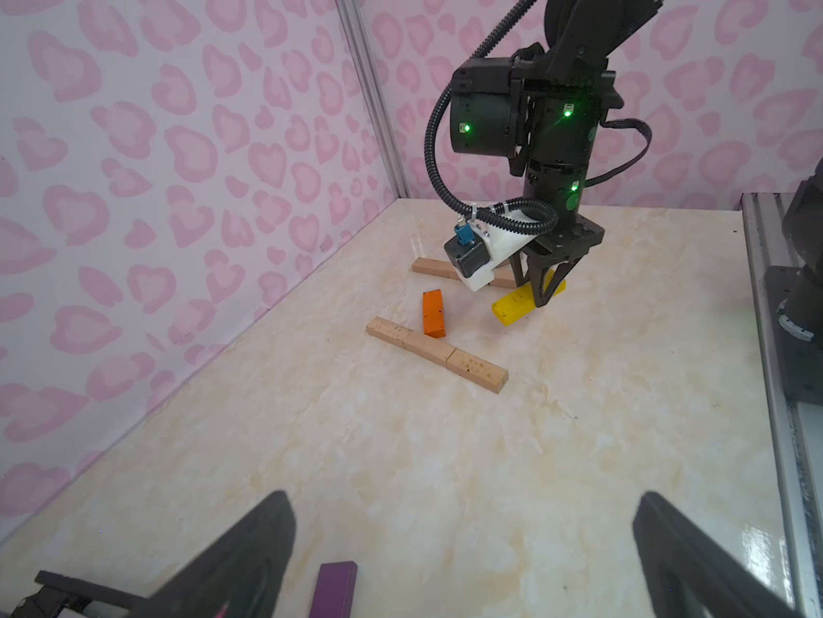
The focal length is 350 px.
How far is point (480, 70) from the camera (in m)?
0.284
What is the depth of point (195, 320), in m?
0.559
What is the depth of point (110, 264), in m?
0.462
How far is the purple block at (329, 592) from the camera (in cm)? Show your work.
Physical size ~ 3.2 cm
Edges: (315, 590), (352, 596)
Size in the image = sqrt((352 - 315)**2 + (596 - 590)**2) = 37 px
Distance = focal length * physical size / size in the image = 350 * 3.2 / 37 = 30.3 cm
